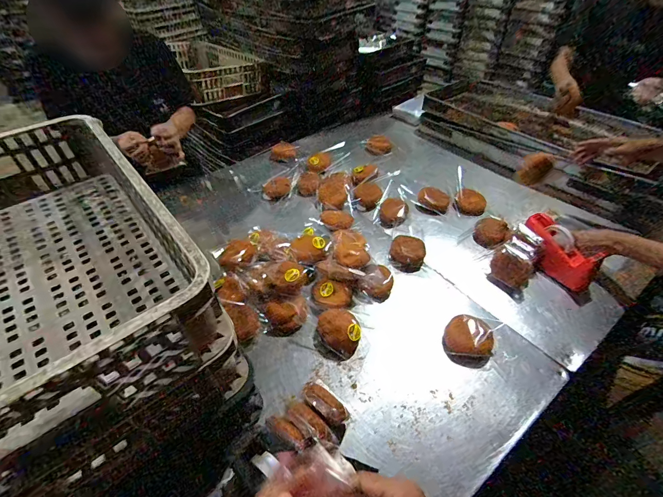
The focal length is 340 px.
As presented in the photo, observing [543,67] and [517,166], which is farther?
[543,67]

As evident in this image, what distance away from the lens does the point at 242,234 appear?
100.6cm

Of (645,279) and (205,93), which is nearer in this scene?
(645,279)

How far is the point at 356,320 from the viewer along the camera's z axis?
77.3cm

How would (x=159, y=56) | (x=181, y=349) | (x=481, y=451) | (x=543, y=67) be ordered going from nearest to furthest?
(x=181, y=349) → (x=481, y=451) → (x=159, y=56) → (x=543, y=67)

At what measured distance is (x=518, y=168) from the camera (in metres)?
1.234

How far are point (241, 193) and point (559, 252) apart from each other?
3.172 feet

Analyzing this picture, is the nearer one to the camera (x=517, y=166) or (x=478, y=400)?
(x=478, y=400)

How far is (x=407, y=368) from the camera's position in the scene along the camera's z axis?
2.362ft

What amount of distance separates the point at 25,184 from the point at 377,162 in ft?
3.282

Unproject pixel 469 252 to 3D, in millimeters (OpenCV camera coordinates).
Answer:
(393, 12, 959)

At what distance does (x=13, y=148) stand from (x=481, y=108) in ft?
5.822

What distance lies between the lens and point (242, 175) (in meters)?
1.252

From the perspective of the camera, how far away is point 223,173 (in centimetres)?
126.6

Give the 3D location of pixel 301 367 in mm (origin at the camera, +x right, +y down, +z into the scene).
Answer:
(-64, 254, 719)

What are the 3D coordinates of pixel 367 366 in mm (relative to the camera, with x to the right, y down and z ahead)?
(76, 250, 716)

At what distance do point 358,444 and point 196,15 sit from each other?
6.538 ft

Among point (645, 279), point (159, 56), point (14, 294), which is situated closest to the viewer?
point (14, 294)

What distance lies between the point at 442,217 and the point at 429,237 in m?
0.076

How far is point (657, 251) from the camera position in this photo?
2.541 feet

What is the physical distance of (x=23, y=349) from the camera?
1.557 feet

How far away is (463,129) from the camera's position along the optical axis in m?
1.318

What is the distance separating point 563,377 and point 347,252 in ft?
1.758
